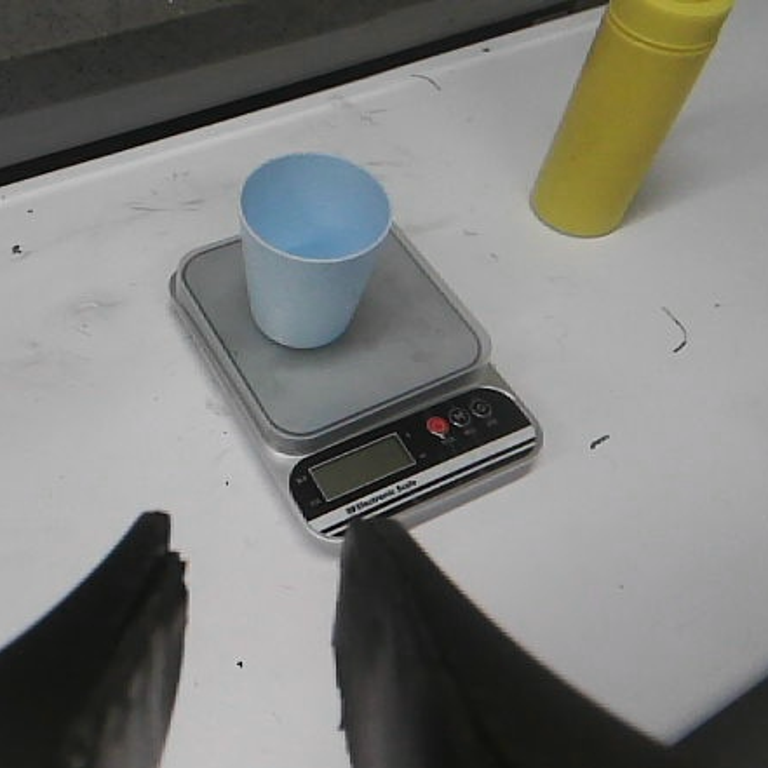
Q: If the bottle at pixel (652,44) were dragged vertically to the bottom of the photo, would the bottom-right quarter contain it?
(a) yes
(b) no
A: a
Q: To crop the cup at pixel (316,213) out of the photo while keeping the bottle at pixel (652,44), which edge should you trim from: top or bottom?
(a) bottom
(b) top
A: a
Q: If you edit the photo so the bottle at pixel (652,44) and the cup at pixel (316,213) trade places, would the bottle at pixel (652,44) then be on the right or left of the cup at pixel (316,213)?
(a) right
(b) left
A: b
